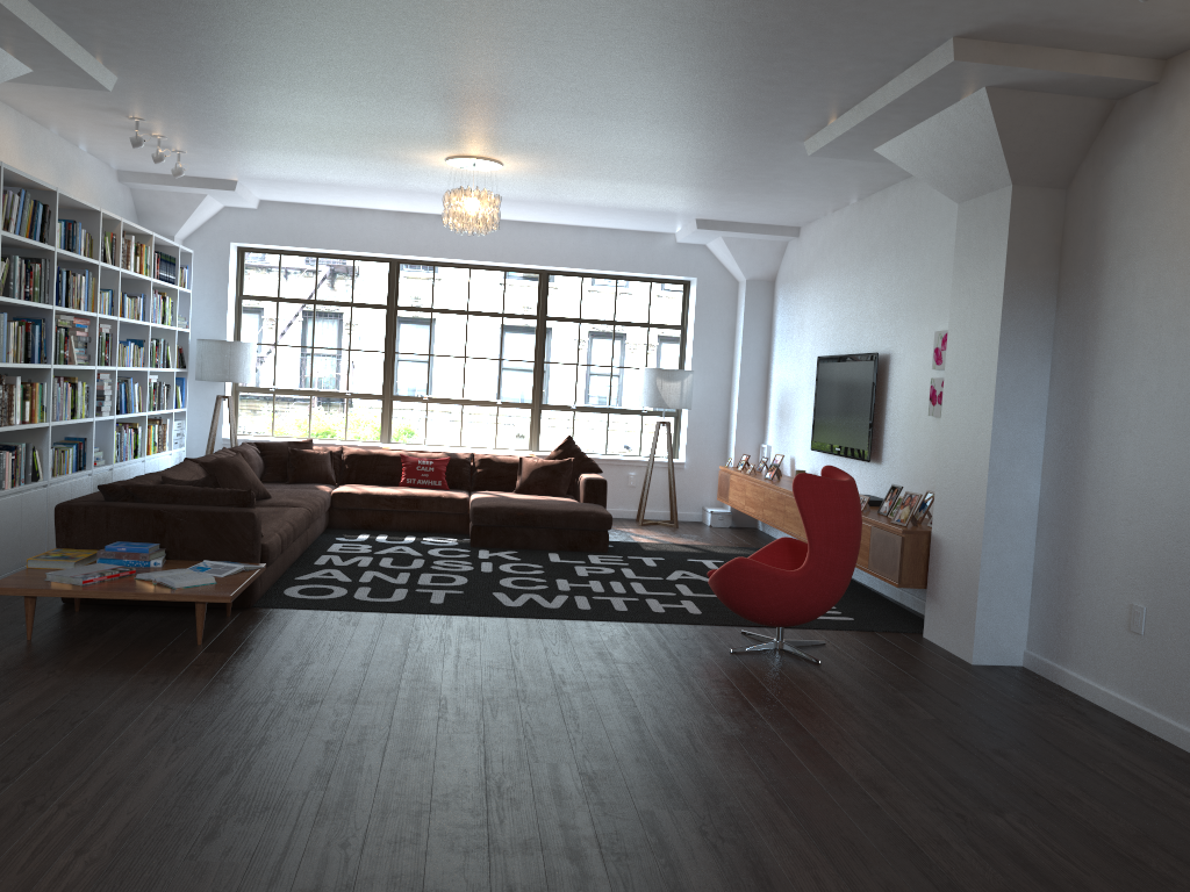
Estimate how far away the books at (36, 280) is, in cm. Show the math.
Opposite edges: (37, 258), (37, 302)
Real size: about 27.8 cm
Size in the image = 302 - 258 = 44 px
Focal length: about 1030 px
Depth = focal length * real size / size in the image = 1030 * 27.8 / 44 = 650.8 cm
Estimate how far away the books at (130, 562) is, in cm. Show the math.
Opposite edges: (96, 562), (164, 561)
Real size: about 35.8 cm
Size in the image = sqrt((164 - 96)^2 + (562 - 561)^2) = 68 px
Depth = focal length * real size / size in the image = 1030 * 35.8 / 68 = 542.3 cm
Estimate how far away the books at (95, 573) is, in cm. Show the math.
Opposite edges: (49, 581), (129, 567)
Real size: about 40.1 cm
Size in the image = sqrt((129 - 49)^2 + (581 - 567)^2) = 81 px
Depth = focal length * real size / size in the image = 1030 * 40.1 / 81 = 509.9 cm
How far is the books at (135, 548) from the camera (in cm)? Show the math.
Opposite edges: (104, 546), (159, 549)
Real size: about 29.2 cm
Size in the image = sqrt((159 - 104)^2 + (549 - 546)^2) = 55 px
Depth = focal length * real size / size in the image = 1030 * 29.2 / 55 = 546.8 cm
